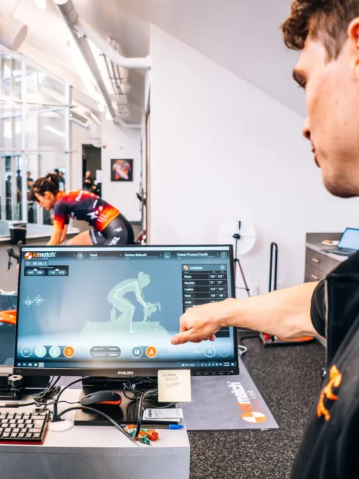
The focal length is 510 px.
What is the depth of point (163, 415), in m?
1.493
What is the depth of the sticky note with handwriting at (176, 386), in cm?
147.1
